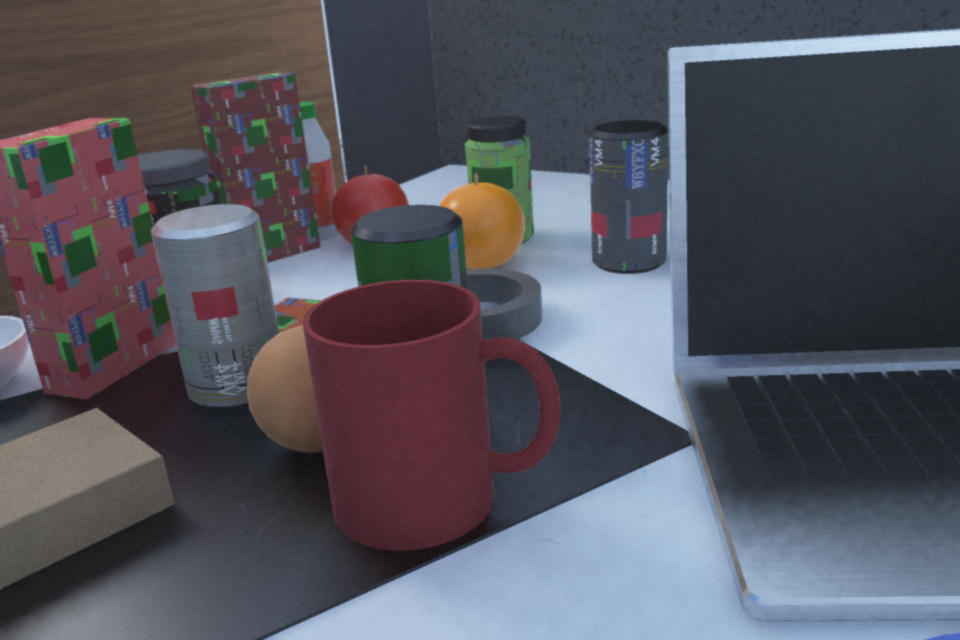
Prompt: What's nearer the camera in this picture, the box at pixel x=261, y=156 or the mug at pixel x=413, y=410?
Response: the mug

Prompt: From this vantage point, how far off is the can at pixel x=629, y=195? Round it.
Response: 0.72 meters

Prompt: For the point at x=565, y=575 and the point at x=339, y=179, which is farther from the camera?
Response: the point at x=339, y=179

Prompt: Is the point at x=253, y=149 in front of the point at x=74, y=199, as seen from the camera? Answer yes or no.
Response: no

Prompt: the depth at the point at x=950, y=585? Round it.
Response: 0.35 meters

